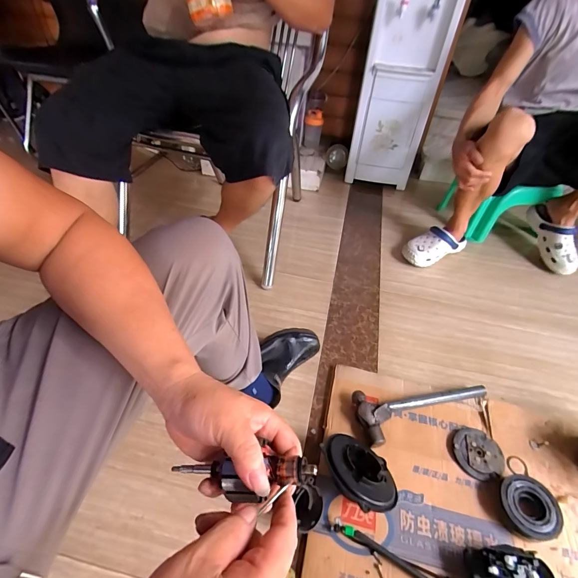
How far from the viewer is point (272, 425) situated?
30.7 cm

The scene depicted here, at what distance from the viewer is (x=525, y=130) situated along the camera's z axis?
0.851 m

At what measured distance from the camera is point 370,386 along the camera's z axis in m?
0.818

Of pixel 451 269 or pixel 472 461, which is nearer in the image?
pixel 472 461

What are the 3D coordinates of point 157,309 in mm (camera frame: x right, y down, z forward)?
(-134, 21, 339)

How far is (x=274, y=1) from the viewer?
0.855m

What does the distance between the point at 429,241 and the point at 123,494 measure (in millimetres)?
1123

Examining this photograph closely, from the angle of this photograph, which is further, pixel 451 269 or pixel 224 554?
pixel 451 269

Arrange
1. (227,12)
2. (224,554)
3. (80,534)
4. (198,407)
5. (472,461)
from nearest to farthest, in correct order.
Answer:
1. (224,554)
2. (198,407)
3. (80,534)
4. (472,461)
5. (227,12)

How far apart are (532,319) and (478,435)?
0.506 meters

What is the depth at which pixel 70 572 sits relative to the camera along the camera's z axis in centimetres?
56.0

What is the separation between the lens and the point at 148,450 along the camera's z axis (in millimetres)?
704

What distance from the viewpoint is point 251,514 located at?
0.239 m

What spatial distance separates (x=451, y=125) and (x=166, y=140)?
5.473 ft

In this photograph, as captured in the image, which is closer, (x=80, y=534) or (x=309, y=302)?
(x=80, y=534)

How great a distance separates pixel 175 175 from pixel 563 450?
5.517 feet

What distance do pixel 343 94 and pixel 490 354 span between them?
136.4 cm

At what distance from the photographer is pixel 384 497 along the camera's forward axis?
578 millimetres

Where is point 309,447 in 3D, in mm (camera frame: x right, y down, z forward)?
(44, 340, 710)

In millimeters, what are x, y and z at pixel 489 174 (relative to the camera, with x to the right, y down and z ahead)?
(570, -324, 945)

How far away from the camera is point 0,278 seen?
1.055 meters

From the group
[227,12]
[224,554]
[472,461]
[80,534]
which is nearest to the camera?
[224,554]

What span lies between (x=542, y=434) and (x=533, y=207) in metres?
0.881
